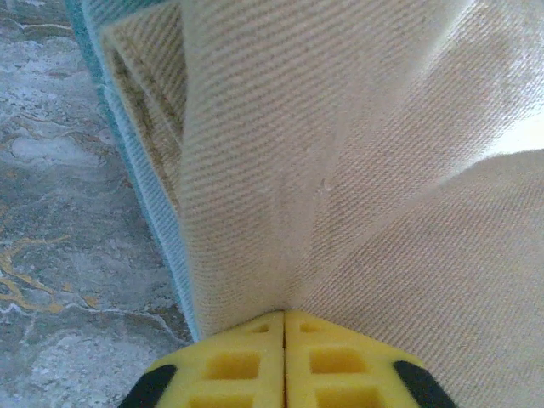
### Does the spot at pixel (x=246, y=162) fall at a range of less than 3cm from the camera? Write 1 for yes and 0 for no.
0

### How far is it from the spot at pixel (x=82, y=248) over to the spot at pixel (x=277, y=331)?
The direct distance between the spot at pixel (x=82, y=248) and the spot at pixel (x=277, y=331) works out to 13.4cm.

### What depth does the camera see the spot at pixel (x=25, y=98) at?
In this image, the depth of the spot at pixel (x=25, y=98) is roughly 17.1cm.

### The spot at pixel (x=275, y=354) or the spot at pixel (x=82, y=248), which one's closer?
Of the spot at pixel (x=82, y=248) and the spot at pixel (x=275, y=354), the lower depth value goes to the spot at pixel (x=275, y=354).

### I'm trying to tell which is farther from the camera, the spot at pixel (x=277, y=331) or the spot at pixel (x=48, y=245).
Of the spot at pixel (x=277, y=331) and the spot at pixel (x=48, y=245), the camera is farther from the spot at pixel (x=48, y=245).

### camera to the spot at pixel (x=42, y=144) distance pls
The z-distance from the camera to the spot at pixel (x=42, y=144) is 17.0cm.

### What is the direct line distance between the spot at pixel (x=25, y=98) and the spot at pixel (x=48, y=245)?
distance from the spot at pixel (x=25, y=98) to the spot at pixel (x=48, y=245) is roughly 7.8cm

### Now find how far the spot at pixel (x=246, y=162) is from the spot at pixel (x=42, y=144).
Measured in 3D, the distance from the spot at pixel (x=42, y=144) to the spot at pixel (x=246, y=162) is 16.1cm.

